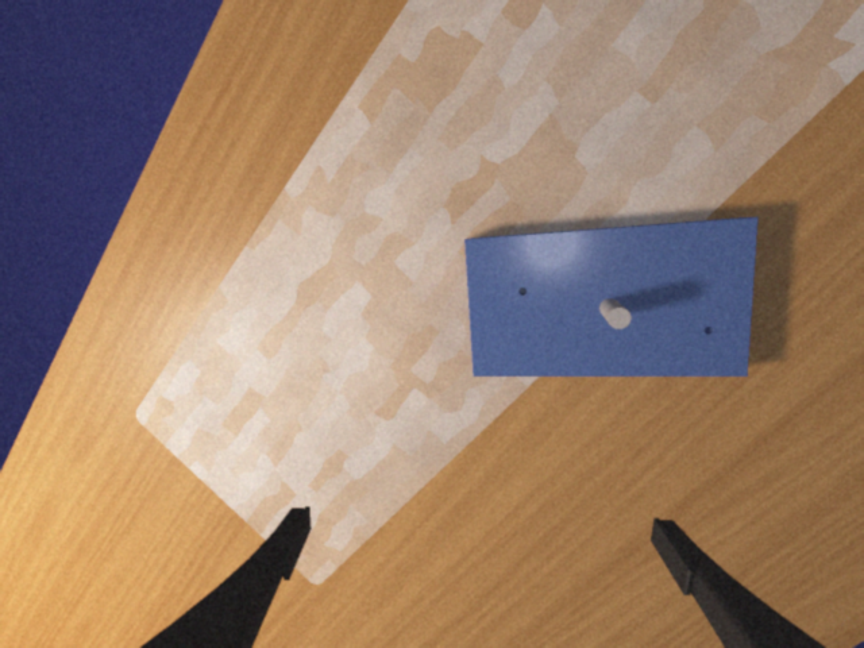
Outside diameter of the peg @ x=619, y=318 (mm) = 11
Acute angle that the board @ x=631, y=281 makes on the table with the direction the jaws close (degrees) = 5
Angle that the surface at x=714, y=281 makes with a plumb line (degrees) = 90
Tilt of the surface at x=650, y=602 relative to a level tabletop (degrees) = 0
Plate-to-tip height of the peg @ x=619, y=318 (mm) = 29
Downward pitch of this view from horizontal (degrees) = 72
